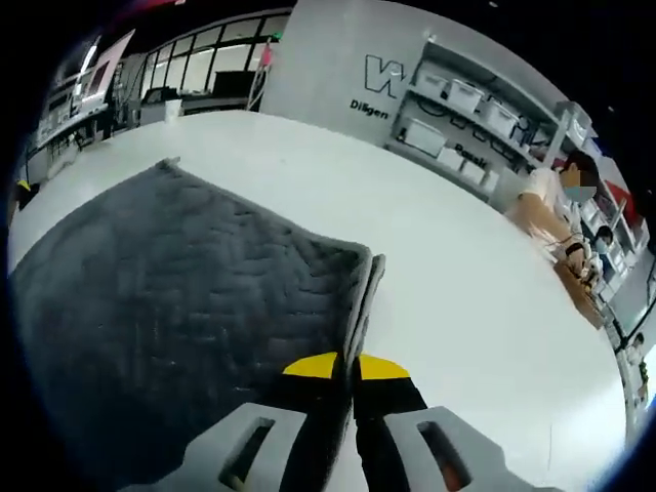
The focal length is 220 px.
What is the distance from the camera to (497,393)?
127 mm

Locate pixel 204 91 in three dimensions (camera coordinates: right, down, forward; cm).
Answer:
(-201.8, -245.2, 209.2)

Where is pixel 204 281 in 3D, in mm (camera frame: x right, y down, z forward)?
(-98, 19, 136)

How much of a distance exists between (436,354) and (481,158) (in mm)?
3076

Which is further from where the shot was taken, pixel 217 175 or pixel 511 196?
pixel 511 196

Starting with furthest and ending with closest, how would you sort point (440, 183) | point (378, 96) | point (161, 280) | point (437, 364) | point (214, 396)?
point (378, 96), point (440, 183), point (437, 364), point (161, 280), point (214, 396)

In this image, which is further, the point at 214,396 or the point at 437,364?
the point at 437,364

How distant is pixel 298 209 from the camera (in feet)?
0.83

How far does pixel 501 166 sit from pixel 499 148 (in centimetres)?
26.5

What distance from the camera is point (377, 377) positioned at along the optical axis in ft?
0.27

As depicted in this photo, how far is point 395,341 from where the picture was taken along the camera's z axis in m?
0.15

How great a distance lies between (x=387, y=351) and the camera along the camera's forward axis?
144 millimetres

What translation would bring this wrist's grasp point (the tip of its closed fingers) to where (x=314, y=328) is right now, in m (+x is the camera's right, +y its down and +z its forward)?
(-0.027, -0.008, 0.004)

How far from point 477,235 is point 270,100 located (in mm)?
3114

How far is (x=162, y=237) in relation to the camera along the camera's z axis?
0.15 meters

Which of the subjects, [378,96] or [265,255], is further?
[378,96]

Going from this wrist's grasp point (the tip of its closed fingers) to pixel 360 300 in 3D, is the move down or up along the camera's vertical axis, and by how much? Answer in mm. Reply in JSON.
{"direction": "up", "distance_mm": 27}

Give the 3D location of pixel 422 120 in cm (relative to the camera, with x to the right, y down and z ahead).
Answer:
(104.8, -167.5, 218.9)

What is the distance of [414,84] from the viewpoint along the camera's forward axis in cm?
160.1

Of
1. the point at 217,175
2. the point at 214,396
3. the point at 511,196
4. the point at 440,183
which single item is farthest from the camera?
the point at 511,196

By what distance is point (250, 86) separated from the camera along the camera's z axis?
84.97 inches

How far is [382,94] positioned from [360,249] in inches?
112.39

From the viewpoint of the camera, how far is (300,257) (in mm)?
182

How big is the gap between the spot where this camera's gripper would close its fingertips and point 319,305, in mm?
37

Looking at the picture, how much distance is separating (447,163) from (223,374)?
2488 millimetres

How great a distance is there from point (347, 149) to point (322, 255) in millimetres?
519

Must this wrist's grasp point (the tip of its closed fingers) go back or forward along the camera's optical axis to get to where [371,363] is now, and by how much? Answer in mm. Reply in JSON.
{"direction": "back", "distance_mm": 34}
